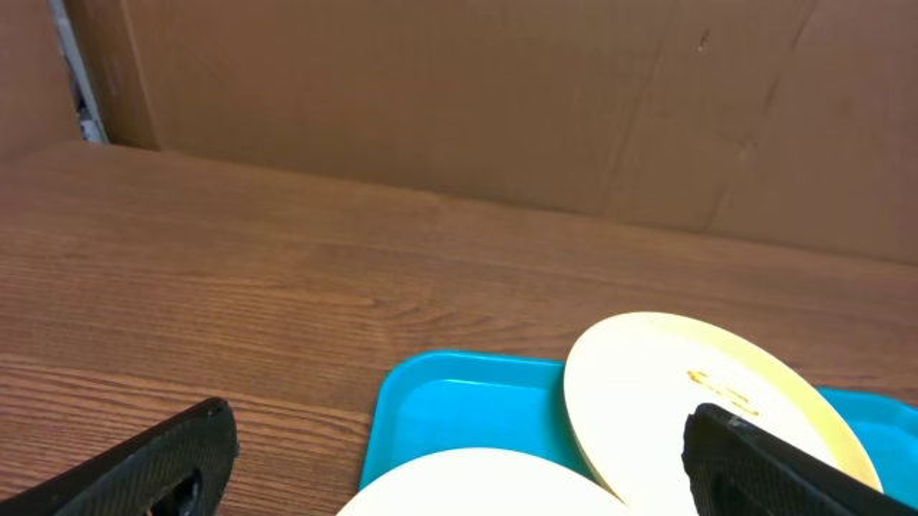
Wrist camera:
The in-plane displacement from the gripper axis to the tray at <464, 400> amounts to 0.2 cm right and 15.2 cm down.
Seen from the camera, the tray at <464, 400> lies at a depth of 31.4 cm.
